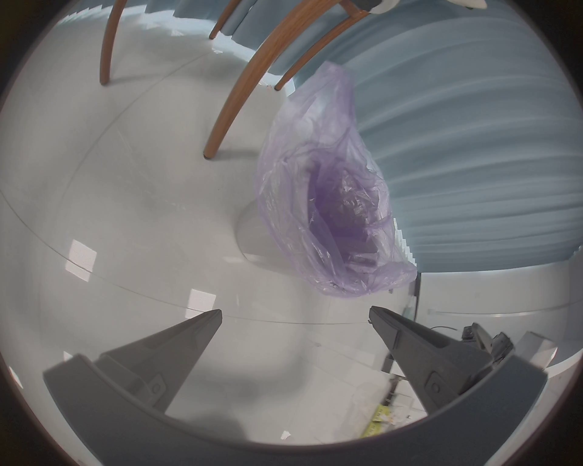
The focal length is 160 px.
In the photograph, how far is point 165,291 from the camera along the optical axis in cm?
24.3

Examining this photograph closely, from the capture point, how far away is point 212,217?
1.039 feet

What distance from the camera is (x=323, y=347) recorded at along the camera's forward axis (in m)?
0.53

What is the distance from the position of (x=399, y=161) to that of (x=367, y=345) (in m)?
1.04

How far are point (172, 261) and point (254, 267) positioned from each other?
0.18 metres

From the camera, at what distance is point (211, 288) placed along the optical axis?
0.995 ft

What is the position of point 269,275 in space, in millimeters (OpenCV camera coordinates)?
(-55, 110, 405)

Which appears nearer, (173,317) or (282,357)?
(173,317)

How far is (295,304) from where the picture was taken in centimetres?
45.4

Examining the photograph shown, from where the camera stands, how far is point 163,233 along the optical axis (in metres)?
0.25

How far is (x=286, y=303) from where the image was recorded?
0.43 meters

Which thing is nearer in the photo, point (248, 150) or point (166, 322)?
point (166, 322)

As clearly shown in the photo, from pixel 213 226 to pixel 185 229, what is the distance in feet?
0.19

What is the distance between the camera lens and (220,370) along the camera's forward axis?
281 mm

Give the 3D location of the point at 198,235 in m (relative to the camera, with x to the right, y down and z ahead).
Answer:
(-0.190, 0.004, 0.296)

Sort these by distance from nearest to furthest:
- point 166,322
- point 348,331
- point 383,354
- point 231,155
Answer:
point 166,322 → point 231,155 → point 348,331 → point 383,354

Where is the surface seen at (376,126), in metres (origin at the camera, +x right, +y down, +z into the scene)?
(0.352, -0.442, 0.517)

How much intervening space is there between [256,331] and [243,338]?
39 millimetres

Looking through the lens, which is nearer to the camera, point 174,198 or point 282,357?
point 174,198

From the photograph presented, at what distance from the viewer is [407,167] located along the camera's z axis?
60.7 centimetres

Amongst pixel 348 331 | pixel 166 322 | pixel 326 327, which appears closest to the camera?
pixel 166 322

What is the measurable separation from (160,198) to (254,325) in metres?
0.36

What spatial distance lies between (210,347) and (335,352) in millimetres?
539
